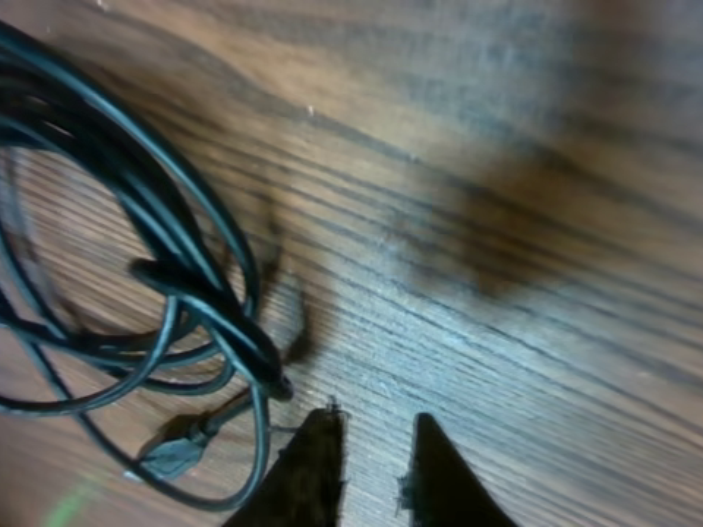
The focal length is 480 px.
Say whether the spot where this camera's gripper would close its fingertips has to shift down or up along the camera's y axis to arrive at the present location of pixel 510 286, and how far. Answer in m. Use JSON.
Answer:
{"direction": "up", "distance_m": 0.029}

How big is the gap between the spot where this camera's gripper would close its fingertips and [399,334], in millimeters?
31

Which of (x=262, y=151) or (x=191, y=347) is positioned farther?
(x=191, y=347)

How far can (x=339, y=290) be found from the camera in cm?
12.1

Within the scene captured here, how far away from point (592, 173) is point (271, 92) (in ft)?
0.221

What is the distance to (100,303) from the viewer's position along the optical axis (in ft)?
0.543

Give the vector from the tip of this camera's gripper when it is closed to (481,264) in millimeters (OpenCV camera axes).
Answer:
(22, -34, 7)

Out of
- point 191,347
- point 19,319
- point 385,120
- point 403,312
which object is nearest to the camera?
point 385,120

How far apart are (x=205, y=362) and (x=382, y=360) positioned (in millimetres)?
61

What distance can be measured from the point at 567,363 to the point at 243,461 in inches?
4.86

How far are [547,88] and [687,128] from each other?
24 millimetres

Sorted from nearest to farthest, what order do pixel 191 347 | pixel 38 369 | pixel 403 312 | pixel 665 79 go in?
pixel 665 79 → pixel 403 312 → pixel 191 347 → pixel 38 369

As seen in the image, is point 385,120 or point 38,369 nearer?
point 385,120

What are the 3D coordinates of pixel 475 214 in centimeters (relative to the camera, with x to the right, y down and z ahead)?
(2.6, -1.0, 9.7)

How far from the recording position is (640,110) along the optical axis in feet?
0.252

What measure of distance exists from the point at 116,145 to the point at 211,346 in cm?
6.1

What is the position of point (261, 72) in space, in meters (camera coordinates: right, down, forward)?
(-0.019, -0.041, 0.102)

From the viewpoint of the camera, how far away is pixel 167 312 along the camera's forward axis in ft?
0.405

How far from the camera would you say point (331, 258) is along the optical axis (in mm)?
117

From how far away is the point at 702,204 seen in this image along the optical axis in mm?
79

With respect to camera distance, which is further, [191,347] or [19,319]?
[19,319]

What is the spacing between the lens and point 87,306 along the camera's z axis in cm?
16.9

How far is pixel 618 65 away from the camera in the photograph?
75 mm

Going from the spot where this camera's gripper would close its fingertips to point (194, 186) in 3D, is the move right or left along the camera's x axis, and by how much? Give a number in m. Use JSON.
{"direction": "left", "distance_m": 0.042}

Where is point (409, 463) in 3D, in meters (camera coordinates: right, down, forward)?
(0.017, 0.060, 0.141)

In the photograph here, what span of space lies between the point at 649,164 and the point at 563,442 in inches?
2.80

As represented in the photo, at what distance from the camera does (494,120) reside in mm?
87
